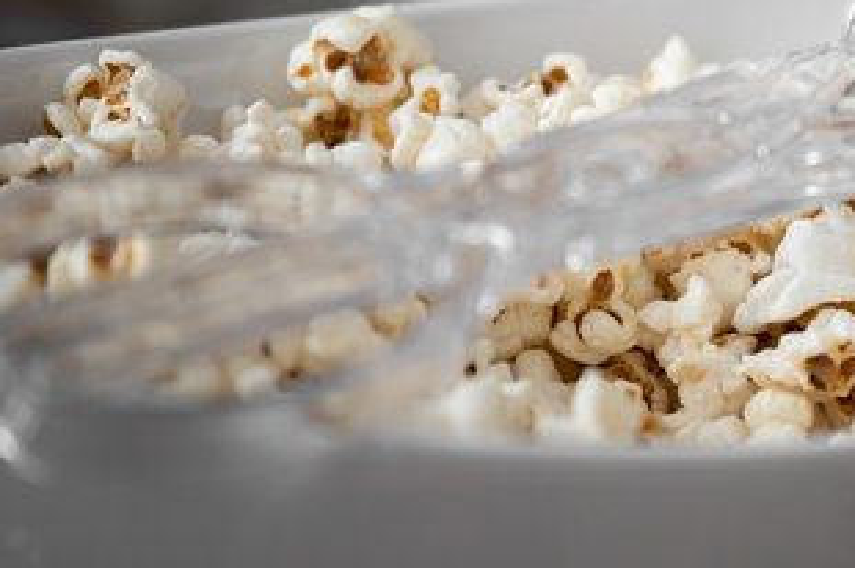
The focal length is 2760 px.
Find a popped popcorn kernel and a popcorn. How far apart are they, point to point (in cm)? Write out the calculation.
Popped popcorn kernel: at (359, 59), depth: about 55.5 cm
Popcorn: at (815, 268), depth: about 50.7 cm
Gap across the image: about 9.8 cm
Depth gap = 55.5 - 50.7 = 4.8 cm
Distance = sqrt(gap across the image^2 + depth gap^2) = sqrt(9.8^2 + 4.8^2) = 10.9 cm
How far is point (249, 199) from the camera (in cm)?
44.9
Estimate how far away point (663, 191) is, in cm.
46.0
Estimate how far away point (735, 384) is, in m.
0.50
